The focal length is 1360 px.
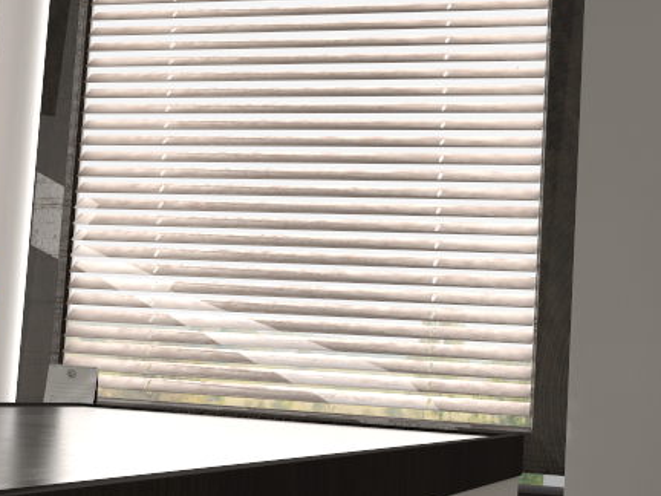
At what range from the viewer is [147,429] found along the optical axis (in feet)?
4.50

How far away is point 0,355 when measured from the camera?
115 inches

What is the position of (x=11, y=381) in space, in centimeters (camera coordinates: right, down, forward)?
(-70, 29, 297)

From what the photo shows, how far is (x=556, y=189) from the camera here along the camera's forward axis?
262cm

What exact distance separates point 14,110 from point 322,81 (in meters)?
10.3

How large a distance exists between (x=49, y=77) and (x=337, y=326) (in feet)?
2.82

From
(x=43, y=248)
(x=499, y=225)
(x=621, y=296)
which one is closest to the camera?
(x=621, y=296)

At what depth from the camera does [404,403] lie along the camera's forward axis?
8.86 feet

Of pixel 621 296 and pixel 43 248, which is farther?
pixel 43 248

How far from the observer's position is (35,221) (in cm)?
296

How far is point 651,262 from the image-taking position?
2.29m

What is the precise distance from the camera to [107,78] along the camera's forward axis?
298 cm

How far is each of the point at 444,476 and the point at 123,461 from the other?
0.55m

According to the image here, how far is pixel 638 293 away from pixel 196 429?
3.54 ft

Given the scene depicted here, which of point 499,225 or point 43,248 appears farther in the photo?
point 43,248

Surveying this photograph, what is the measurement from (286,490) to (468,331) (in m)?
1.80

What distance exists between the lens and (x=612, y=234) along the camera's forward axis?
2312mm

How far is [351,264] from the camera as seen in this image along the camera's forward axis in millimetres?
2757

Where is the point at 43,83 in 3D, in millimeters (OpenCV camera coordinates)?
(-634, -363, 2990)

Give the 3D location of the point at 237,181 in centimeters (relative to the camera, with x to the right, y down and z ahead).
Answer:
(-86, -62, 1262)

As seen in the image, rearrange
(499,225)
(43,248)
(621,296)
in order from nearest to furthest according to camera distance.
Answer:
1. (621,296)
2. (499,225)
3. (43,248)

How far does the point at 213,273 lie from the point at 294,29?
0.54m
